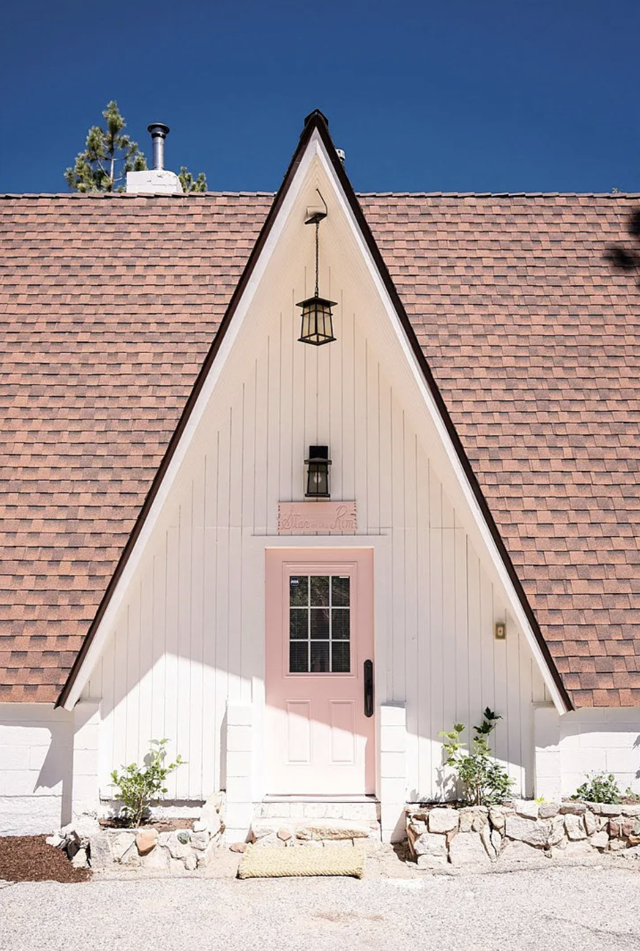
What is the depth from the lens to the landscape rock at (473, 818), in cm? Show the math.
Edges: (459, 820), (488, 820)
True span across the view ≈ 22.1 cm
Span in pixels = 488 - 459 = 29 px
Focal length ≈ 870 px
Distance = focal length × true span / span in pixels = 870 × 22.1 / 29 = 663.0 cm
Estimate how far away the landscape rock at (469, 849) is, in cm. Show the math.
Edges: (448, 855), (488, 855)
True span across the view ≈ 30.1 cm
Span in pixels = 488 - 448 = 40 px
Distance = focal length × true span / span in pixels = 870 × 30.1 / 40 = 654.7 cm
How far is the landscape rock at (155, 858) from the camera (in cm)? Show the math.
Edges: (140, 859), (170, 859)
True span across the view ≈ 22.5 cm
Span in pixels = 170 - 140 = 30 px
Distance = focal length × true span / span in pixels = 870 × 22.5 / 30 = 652.5 cm
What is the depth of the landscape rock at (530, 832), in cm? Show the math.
Edges: (505, 828), (550, 836)
True span across the view ≈ 35.1 cm
Span in pixels = √((550 - 505)² + (836 - 828)²) = 46 px
Distance = focal length × true span / span in pixels = 870 × 35.1 / 46 = 663.8 cm
